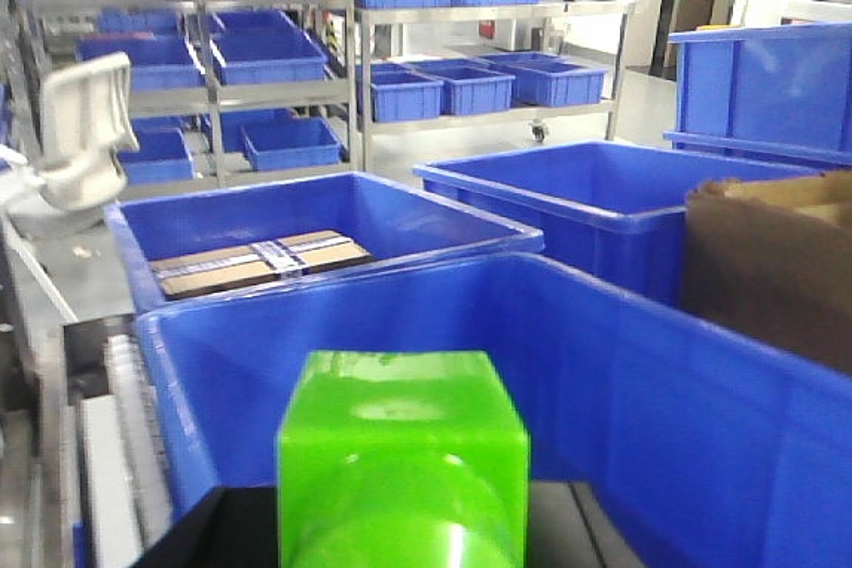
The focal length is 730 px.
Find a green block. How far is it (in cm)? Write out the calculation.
Pixel: (400, 424)
Opposite edges: (278, 532), (525, 532)
Size in pixels = 525 - 278 = 247 px
Physical size ≈ 3.0 cm
Distance = focal length * physical size / size in pixels = 730 * 3.0 / 247 = 8.9 cm
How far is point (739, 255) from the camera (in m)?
0.646
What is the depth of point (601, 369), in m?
0.536
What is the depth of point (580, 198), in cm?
119.2
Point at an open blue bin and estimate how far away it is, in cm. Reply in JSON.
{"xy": [701, 448], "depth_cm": 46.0}
